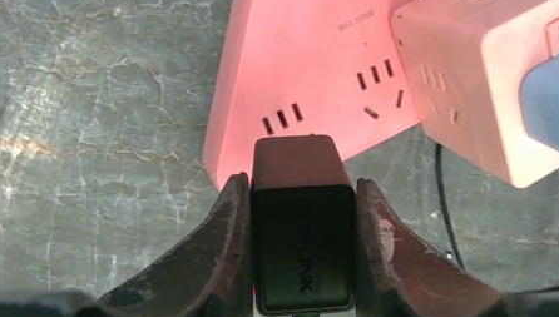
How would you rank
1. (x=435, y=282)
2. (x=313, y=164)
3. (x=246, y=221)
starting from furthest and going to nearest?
1. (x=313, y=164)
2. (x=246, y=221)
3. (x=435, y=282)

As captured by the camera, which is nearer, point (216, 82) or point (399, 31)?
point (399, 31)

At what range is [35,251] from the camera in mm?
233

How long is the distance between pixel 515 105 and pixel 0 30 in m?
0.194

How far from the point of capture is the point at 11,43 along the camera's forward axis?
0.218m

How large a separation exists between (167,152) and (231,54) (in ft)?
0.186

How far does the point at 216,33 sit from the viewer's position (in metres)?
0.233

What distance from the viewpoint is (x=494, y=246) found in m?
0.277

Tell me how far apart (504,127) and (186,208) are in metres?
0.138

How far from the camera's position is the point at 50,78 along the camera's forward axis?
223mm

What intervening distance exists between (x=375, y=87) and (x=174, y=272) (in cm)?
14.7

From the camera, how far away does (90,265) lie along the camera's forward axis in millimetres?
238

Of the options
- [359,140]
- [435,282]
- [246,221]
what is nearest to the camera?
[435,282]

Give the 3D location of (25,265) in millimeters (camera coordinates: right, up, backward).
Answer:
(-104, -44, -233)

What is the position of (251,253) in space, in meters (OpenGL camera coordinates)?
(-0.005, -0.017, -0.101)

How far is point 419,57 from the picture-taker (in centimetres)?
19.7

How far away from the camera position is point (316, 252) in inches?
5.18

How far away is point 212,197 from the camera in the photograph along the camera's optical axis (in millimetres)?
244

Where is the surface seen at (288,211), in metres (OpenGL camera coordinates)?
(0.002, -0.012, -0.130)

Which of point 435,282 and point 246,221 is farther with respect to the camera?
point 246,221

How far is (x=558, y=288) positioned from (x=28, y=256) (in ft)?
0.863

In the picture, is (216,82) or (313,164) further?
(216,82)

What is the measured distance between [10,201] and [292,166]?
0.140 metres
